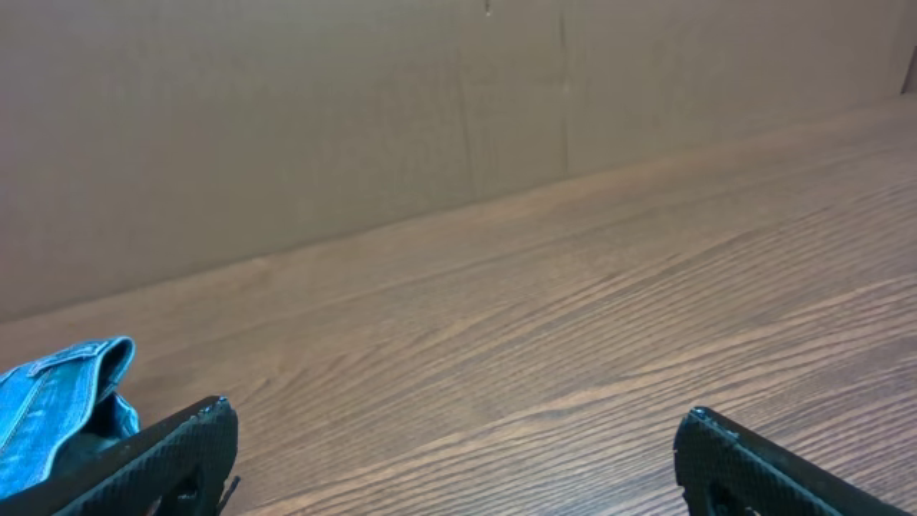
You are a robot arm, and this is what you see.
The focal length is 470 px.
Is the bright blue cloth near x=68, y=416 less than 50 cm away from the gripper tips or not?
yes
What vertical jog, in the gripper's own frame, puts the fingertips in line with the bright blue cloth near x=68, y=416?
down 12.2 cm
